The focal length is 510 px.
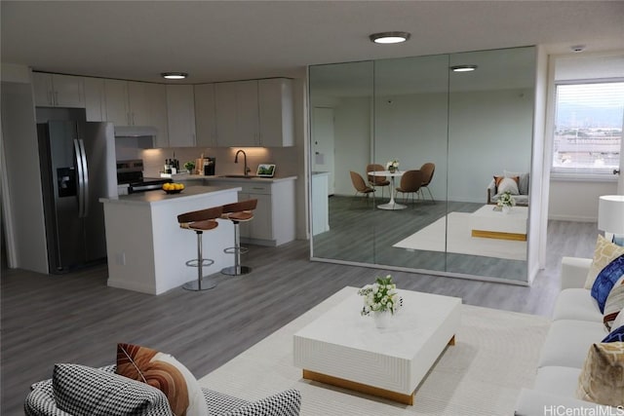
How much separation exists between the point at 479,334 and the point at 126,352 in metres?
3.01

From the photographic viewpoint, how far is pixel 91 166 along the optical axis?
6.43 meters

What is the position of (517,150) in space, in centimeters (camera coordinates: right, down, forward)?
(213, -60, 527)

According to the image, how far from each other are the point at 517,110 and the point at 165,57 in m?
3.70

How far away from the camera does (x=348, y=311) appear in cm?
373

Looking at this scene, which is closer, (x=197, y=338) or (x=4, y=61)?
(x=197, y=338)

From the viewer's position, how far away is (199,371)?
140 inches

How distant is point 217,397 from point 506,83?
436 centimetres

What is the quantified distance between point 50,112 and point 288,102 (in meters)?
3.16

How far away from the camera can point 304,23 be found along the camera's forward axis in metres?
3.86

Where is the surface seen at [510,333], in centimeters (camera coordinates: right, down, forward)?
(160, 101, 409)

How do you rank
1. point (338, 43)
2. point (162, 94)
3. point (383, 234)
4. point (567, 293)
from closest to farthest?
point (567, 293)
point (338, 43)
point (383, 234)
point (162, 94)

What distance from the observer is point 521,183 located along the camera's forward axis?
5270 millimetres

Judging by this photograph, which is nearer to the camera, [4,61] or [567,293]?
[567,293]

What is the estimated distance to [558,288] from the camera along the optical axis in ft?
17.3

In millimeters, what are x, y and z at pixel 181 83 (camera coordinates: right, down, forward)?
(-2065, -1980, 8055)

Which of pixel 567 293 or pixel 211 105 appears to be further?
pixel 211 105

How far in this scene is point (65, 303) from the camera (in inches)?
199

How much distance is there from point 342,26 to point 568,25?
184 cm

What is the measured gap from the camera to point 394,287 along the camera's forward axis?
134 inches

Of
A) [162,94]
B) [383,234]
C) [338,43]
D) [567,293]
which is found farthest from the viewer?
[162,94]

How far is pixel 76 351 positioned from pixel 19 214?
3.26 metres

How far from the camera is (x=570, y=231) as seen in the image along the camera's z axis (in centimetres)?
818
